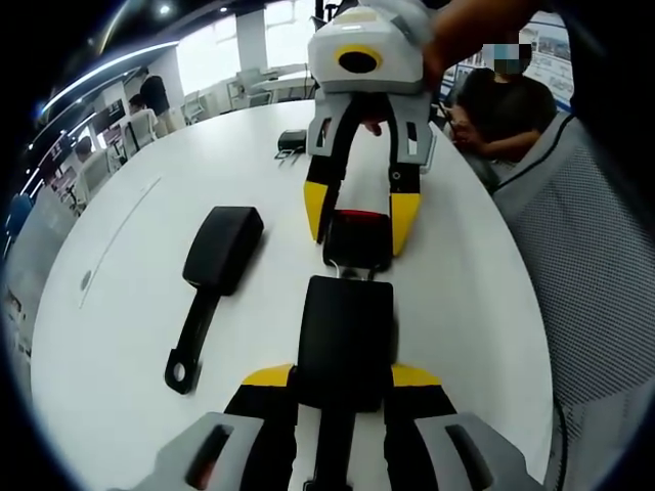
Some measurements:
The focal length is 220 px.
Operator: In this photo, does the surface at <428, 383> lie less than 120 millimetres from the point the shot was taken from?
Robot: yes
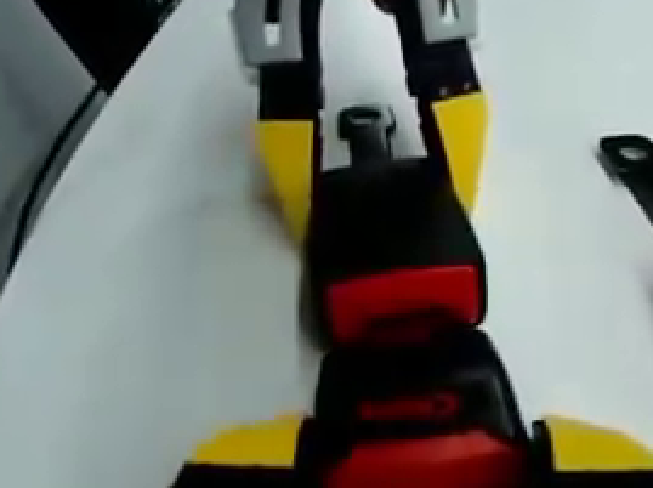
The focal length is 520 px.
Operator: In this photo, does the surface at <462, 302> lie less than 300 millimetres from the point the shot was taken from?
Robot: yes
